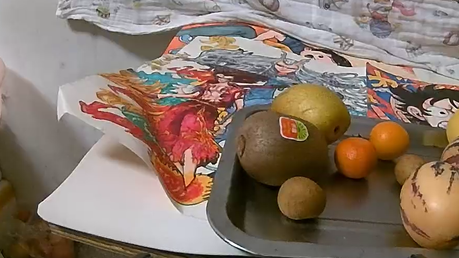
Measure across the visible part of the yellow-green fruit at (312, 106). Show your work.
True size ≈ 5.9 cm
Edge pixels: (284, 90), (348, 127)
Apparent size = √((348 − 284)² + (127 − 90)²) = 74 px
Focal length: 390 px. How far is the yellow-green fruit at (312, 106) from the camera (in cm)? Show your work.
Depth = focal length × true size / apparent size = 390 × 5.9 / 74 = 31.1 cm
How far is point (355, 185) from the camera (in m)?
0.29
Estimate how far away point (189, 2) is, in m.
0.60
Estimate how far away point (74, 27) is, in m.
0.67
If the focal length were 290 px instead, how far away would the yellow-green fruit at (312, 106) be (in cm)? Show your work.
Depth = focal length × true size / apparent size = 290 × 5.9 / 74 = 23.1 cm
